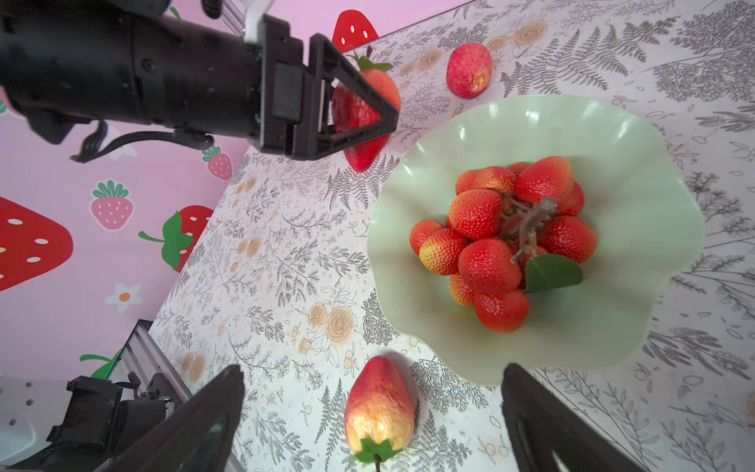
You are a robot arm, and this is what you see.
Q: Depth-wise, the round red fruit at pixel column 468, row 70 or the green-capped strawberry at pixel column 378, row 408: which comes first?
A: The green-capped strawberry.
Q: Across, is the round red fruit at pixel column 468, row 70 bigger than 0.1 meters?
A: No.
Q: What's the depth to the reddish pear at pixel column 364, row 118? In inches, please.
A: 7 inches.
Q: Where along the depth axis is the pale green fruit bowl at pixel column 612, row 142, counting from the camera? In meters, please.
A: 0.20 meters.
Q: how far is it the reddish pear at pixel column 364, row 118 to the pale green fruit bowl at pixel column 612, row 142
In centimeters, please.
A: 19 centimeters.
